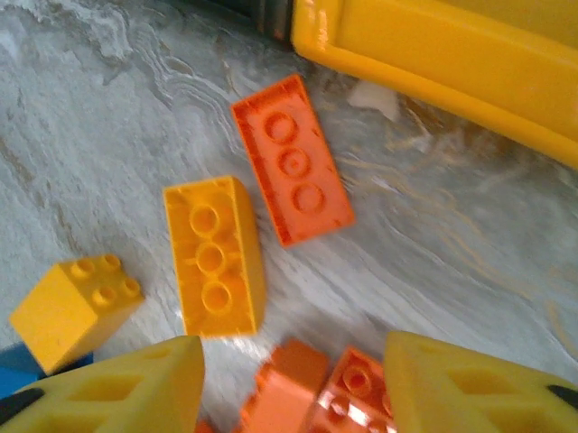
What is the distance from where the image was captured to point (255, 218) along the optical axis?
6.29 inches

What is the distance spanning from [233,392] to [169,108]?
5.49 inches

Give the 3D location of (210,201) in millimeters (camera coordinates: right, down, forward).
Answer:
(-32, -6, 144)

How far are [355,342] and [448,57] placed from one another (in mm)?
114

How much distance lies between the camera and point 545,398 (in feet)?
0.192

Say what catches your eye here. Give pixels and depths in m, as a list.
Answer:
- bench [452,234]: 0.141 m
- yellow bin [424,45]: 0.105 m

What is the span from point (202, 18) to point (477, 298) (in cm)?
17.3

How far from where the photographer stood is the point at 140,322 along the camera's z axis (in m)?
0.177

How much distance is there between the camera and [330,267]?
153 millimetres

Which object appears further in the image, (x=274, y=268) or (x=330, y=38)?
(x=274, y=268)

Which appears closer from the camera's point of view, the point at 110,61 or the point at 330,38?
the point at 330,38

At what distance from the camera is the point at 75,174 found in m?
0.184

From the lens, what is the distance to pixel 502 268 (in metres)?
0.137

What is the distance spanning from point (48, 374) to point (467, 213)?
0.191 metres

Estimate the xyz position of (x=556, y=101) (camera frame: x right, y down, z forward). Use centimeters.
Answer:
(7.6, -3.3, 9.9)

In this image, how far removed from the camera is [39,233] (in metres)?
0.191

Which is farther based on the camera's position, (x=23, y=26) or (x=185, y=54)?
(x=23, y=26)

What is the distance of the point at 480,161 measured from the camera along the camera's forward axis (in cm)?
13.8
